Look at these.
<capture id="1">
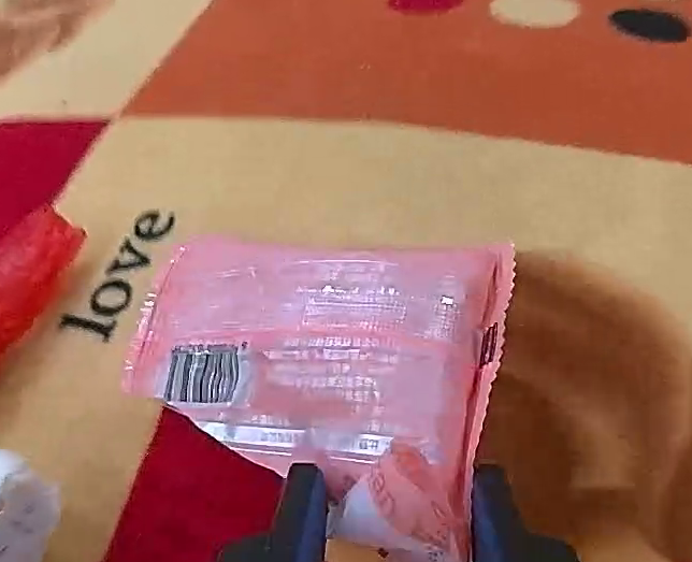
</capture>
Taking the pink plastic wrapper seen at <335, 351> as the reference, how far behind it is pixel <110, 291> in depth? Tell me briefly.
About 9.4 cm further away.
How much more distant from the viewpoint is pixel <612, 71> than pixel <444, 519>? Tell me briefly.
Around 13.1 cm, I think.
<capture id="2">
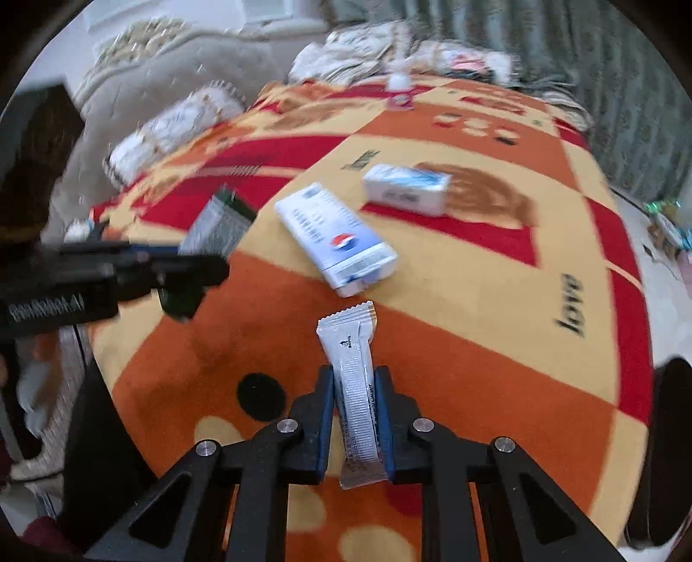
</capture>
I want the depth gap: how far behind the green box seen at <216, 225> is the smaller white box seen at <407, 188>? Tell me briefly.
Roughly 8.7 cm farther from the camera.
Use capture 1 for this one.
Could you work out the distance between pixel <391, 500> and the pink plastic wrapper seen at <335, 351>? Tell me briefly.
Somewhere around 3.1 cm.
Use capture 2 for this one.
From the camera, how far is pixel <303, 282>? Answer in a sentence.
Pixel <303, 282> sits about 18.4 cm away.
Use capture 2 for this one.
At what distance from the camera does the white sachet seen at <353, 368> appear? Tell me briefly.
About 10.7 cm from the camera.
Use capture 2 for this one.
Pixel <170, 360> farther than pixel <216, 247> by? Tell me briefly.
4.8 cm, approximately.
